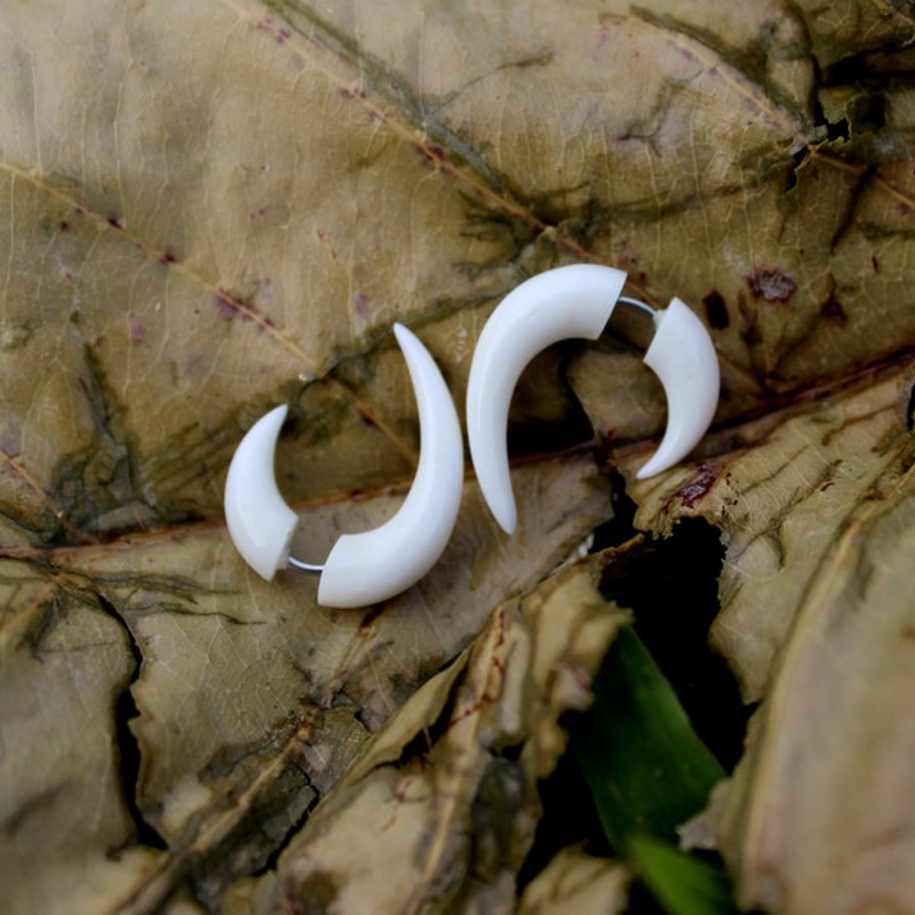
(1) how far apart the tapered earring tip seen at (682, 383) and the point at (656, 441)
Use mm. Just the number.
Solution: 11
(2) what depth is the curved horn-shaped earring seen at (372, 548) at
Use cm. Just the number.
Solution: 22.1
